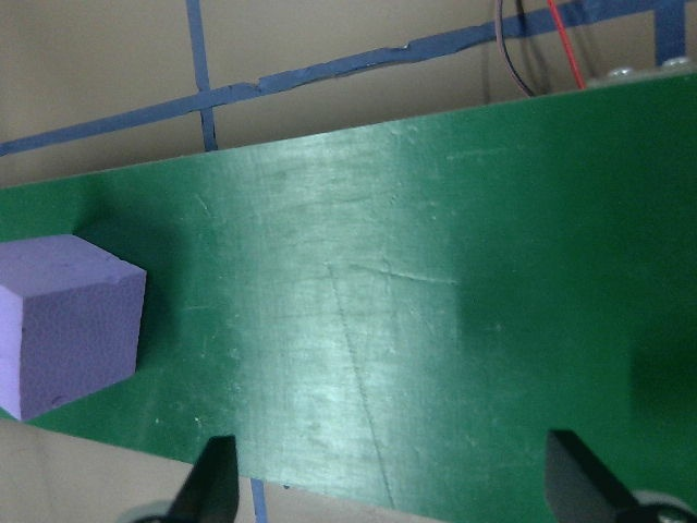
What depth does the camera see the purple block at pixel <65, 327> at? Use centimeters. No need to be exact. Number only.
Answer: 22
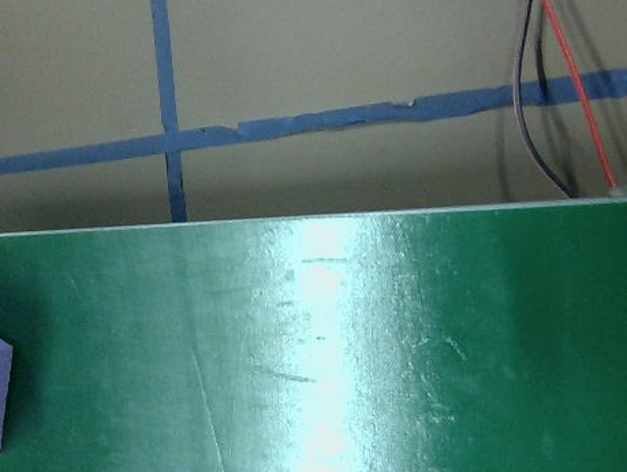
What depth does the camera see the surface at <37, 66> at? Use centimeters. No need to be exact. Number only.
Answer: 37
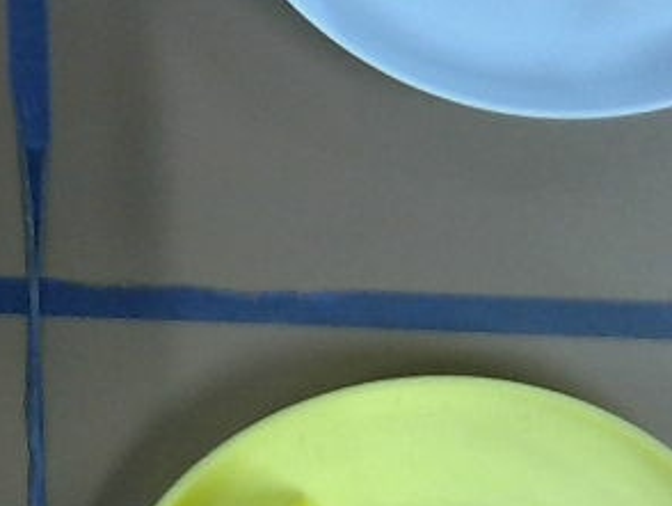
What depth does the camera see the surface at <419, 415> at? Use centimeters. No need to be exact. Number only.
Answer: 30
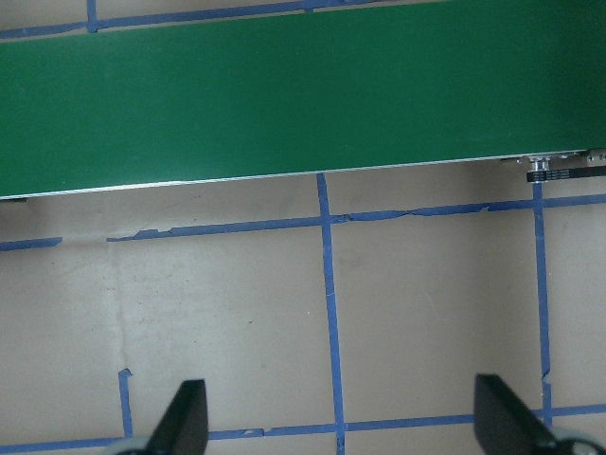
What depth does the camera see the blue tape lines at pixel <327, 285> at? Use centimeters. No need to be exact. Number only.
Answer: 50
